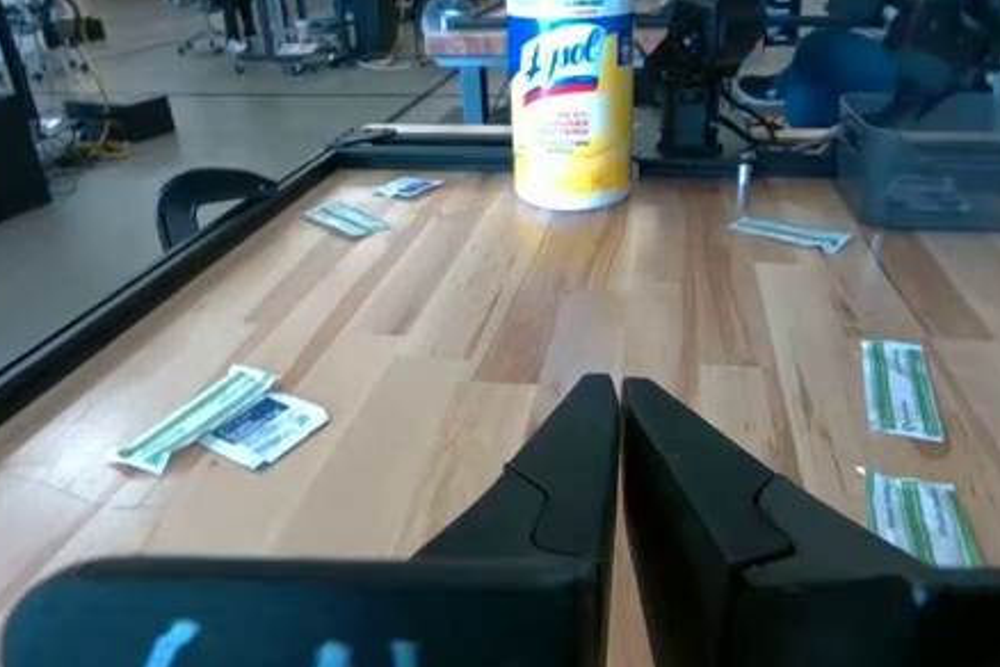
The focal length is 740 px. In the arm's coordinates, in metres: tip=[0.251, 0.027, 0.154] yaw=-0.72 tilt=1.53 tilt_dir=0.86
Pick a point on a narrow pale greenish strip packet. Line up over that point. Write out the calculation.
Narrow pale greenish strip packet: pixel (916, 519)
Where the gripper would land: below the image
Offset right in the image ~ 0.136 m
Offset up in the image ~ 0.159 m
Image right, in the arm's axes = (cos(yaw), sin(yaw)) = (cos(-0.72), sin(-0.72)) = (0.752, -0.659)
Image up, in the arm's axes = (-sin(yaw), cos(yaw)) = (0.659, 0.752)
Move = offset right * image right + offset up * image up = 0.136 * (0.752, -0.659) + 0.159 * (0.659, 0.752) = (0.207, 0.030) m
Target = tip + move = (0.251, 0.027) + (0.207, 0.030) = (0.458, 0.057) m
Distance to move = sqrt(0.207**2 + 0.030**2) = 0.209 m
Lined up before moving (within 0.02 m)? 0.209 >= 0.02, so no
